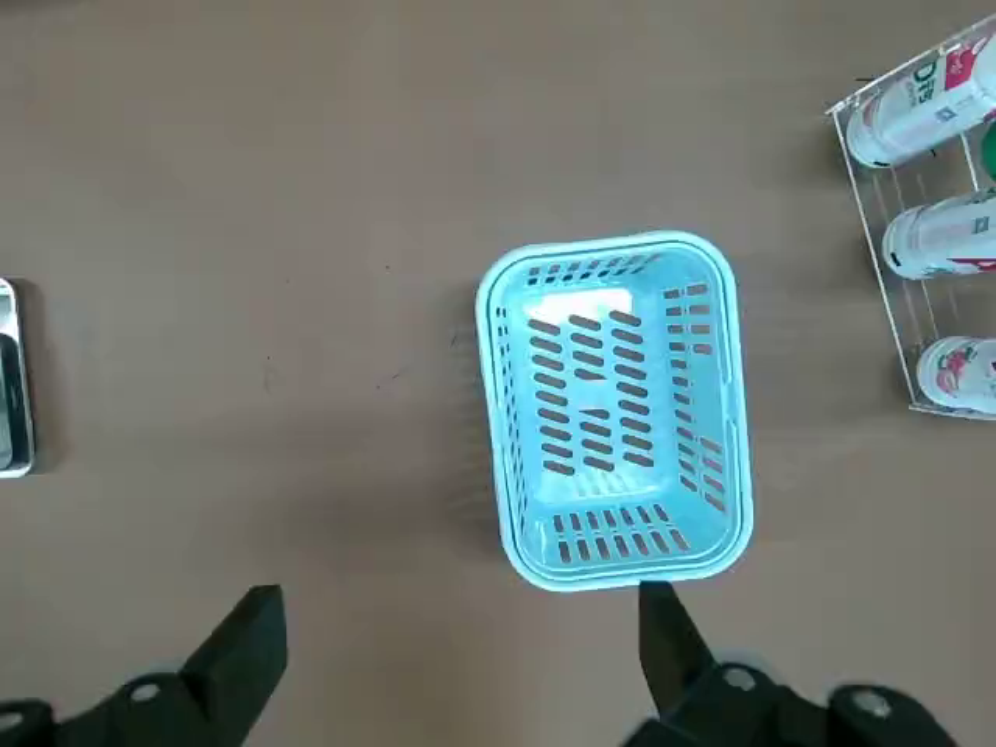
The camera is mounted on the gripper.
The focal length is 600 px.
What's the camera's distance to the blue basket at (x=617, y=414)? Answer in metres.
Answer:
About 0.616 m.
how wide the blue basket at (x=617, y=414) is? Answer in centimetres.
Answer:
Somewhere near 19.8 cm.
